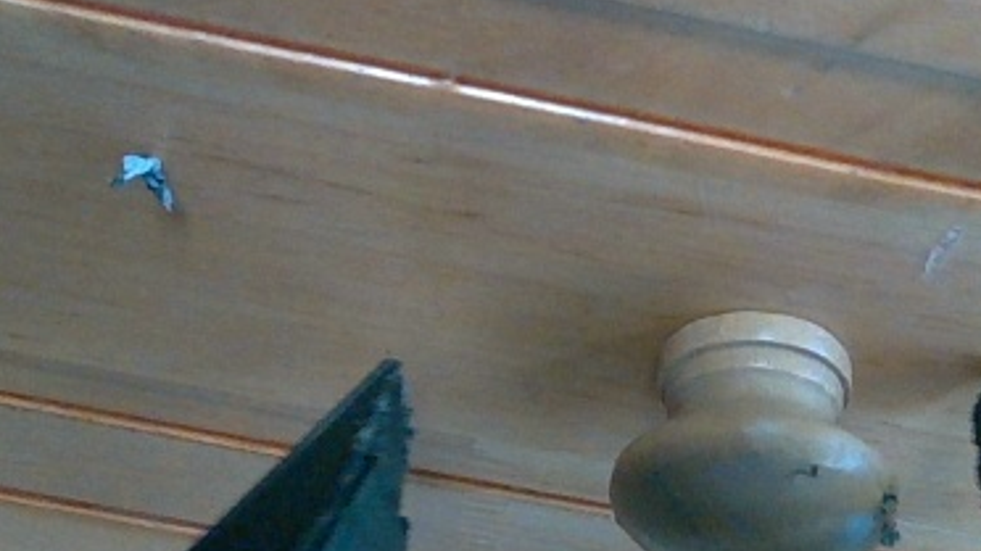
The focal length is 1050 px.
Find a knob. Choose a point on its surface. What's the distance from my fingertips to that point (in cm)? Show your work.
Where the fingertips would meet: at (671, 385), depth ≈ 10.0 cm
Knob: at (755, 465), depth ≈ 8.7 cm
Forward = object depth − fingertip depth = 8.7 − 10.0 = -1.3 cm
Right of the fingertips ≈ 0.6 cm
Down from the fingertips ≈ 0.4 cm
Total distance = √(forward² + right² + down²) = √((-1.3)² + 0.6² + 0.4²) = 1.5 cm
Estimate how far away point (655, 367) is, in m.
0.107
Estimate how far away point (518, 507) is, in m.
0.138
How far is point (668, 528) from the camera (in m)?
0.093
